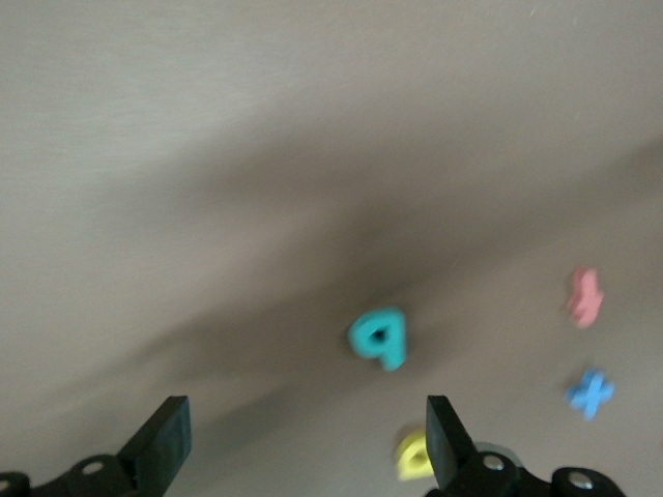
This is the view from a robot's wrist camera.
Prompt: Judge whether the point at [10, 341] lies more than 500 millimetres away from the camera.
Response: No

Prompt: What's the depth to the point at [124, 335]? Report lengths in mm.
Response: 192 millimetres

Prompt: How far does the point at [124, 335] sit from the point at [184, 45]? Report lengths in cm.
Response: 13.5 centimetres

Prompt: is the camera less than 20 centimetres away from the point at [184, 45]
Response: Yes

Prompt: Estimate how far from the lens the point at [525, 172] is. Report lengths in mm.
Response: 209 millimetres

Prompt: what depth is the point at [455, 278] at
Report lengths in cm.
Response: 21.8 centimetres

